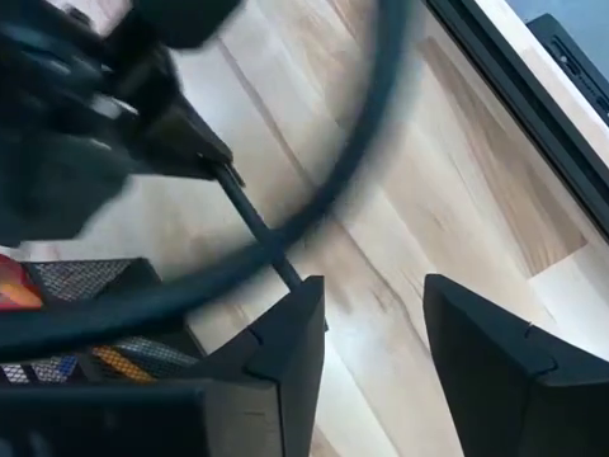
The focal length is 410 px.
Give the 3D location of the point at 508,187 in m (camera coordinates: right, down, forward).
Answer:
(0.133, -0.027, 0.259)

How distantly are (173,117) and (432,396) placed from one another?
229mm

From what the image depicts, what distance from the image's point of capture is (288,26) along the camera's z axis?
316 mm

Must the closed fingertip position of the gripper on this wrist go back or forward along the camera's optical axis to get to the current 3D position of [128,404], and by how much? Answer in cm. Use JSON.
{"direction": "back", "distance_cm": 7.3}

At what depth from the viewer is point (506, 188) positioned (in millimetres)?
259

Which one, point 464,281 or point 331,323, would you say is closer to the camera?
point 464,281

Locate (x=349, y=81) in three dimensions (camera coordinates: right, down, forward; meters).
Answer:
(0.033, -0.107, 0.298)

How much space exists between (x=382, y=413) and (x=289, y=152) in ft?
0.636

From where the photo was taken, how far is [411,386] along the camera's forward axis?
269 mm

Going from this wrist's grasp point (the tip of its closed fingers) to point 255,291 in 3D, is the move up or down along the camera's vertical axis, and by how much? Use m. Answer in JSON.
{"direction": "down", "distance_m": 0.028}

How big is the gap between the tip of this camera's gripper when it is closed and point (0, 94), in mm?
147

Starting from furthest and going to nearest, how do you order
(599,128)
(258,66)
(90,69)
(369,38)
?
(258,66) > (369,38) > (599,128) > (90,69)

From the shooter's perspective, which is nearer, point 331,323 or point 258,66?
point 331,323

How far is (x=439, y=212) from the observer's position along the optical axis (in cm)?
27.1

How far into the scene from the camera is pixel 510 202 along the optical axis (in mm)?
257

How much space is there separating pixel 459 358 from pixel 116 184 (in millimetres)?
152

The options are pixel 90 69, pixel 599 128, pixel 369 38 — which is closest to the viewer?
pixel 90 69

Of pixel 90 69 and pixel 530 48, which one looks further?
pixel 530 48

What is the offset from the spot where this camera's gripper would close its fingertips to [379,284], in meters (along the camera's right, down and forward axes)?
(0.031, 0.021, 0.173)

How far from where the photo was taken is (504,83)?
9.83 inches

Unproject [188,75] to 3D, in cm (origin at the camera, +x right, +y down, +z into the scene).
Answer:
(-9.2, -12.3, 34.0)

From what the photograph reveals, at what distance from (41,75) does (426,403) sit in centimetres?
26.6

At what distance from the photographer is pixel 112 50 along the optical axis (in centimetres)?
19.1

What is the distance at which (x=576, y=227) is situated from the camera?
24.4 centimetres

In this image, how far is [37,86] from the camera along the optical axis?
0.148 metres

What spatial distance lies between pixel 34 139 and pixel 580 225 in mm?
282

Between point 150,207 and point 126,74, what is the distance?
162mm
